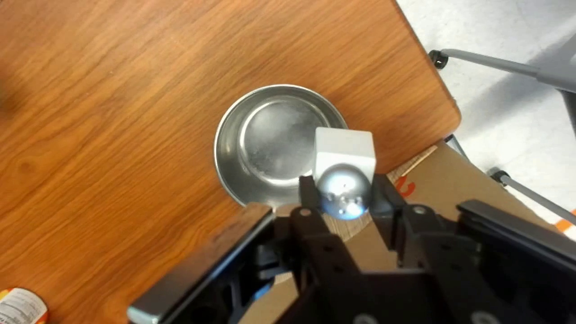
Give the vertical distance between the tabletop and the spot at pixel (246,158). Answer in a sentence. The spot at pixel (246,158) is 0.7 in above the tabletop.
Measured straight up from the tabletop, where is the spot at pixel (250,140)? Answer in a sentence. Relative to the tabletop, the height of the spot at pixel (250,140) is 0.6 in.
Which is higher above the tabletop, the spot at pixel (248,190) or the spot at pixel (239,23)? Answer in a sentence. Of the spot at pixel (248,190) and the spot at pixel (239,23), the spot at pixel (248,190) is higher.
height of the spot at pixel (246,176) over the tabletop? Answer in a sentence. Measured up from the tabletop, the spot at pixel (246,176) is at 1.1 in.
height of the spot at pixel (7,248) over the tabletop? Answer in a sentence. The spot at pixel (7,248) is 0.0 in above the tabletop.
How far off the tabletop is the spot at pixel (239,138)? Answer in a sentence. Measured up from the tabletop, the spot at pixel (239,138) is at 0.8 in.
